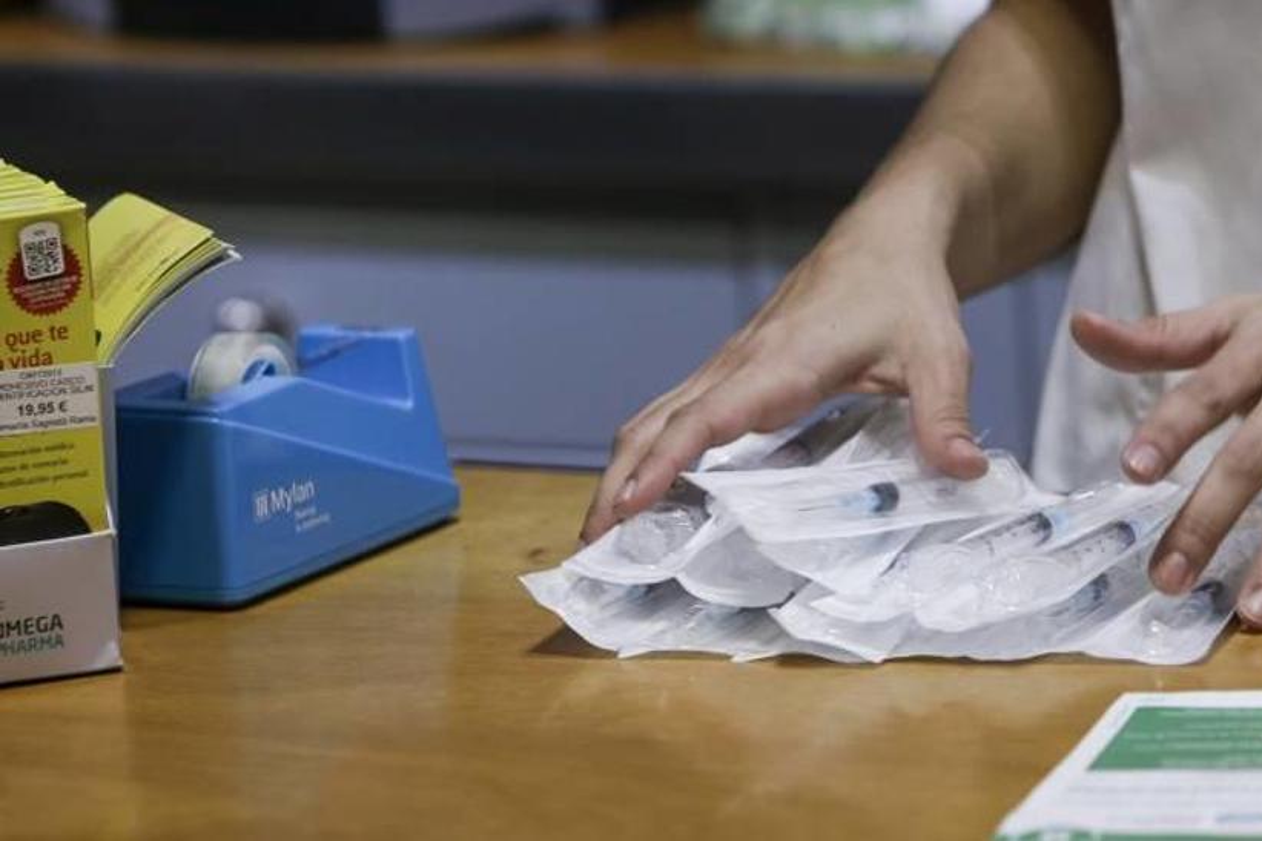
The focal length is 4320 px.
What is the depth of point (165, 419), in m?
1.880
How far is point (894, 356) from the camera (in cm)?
196.4
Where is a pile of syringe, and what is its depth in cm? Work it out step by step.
Pixel: (886, 559)
Edge pixels: (527, 576), (1247, 565)
Span in the image = sqrt((1247 - 527)^2 + (576 - 565)^2) = 720 px
True span: about 30.3 cm
Depth = focal length * true span / span in the image = 4320 * 30.3 / 720 = 181.8 cm
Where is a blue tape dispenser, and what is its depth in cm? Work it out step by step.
Pixel: (274, 464)
Edge pixels: (120, 527), (430, 401)
Span in the image = sqrt((430 - 120)^2 + (527 - 401)^2) = 335 px
True span: about 14.9 cm
Depth = focal length * true span / span in the image = 4320 * 14.9 / 335 = 192.1 cm
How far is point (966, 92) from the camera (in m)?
2.263
